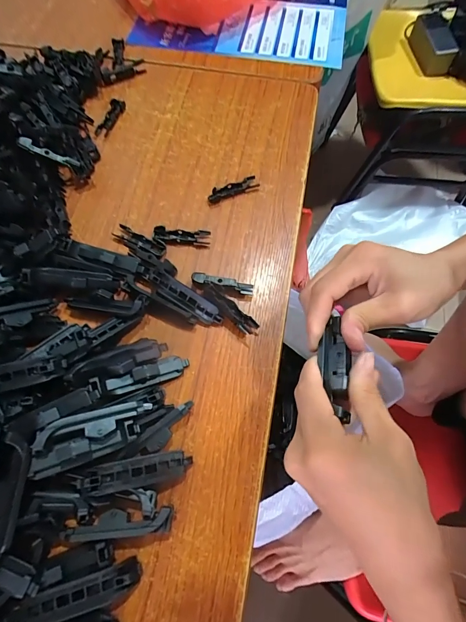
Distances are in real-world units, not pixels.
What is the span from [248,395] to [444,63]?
2.874 ft

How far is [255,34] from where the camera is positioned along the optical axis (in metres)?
0.433

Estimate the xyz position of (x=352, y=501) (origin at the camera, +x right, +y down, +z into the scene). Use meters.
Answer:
(0.059, 0.093, 0.159)

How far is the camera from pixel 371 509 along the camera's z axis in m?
0.156

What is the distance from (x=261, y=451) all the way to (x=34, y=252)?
24.6 centimetres

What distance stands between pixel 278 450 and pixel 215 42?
1.928 feet

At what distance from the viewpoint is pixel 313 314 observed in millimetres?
219

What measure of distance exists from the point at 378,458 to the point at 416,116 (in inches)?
30.00

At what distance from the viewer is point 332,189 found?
4.699ft

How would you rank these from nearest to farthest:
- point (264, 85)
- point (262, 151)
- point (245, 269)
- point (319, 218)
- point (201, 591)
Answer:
point (201, 591) → point (245, 269) → point (262, 151) → point (264, 85) → point (319, 218)

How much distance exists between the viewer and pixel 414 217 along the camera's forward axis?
0.864 meters

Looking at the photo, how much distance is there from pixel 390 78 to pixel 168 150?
0.693 m

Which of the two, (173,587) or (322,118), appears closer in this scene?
(173,587)

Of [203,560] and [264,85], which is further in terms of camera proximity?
[264,85]

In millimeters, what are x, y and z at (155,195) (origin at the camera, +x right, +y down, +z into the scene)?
(-80, -120, 336)

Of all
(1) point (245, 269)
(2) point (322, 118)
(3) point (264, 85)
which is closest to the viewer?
(1) point (245, 269)

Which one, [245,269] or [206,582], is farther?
[245,269]

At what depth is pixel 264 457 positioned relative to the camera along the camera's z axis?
246mm

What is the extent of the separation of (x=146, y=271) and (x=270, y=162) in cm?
18.1

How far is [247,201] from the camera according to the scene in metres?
0.333

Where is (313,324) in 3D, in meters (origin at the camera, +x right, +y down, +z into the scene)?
(0.054, 0.009, 0.219)

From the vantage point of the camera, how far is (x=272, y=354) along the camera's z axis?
276 mm

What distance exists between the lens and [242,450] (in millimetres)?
248
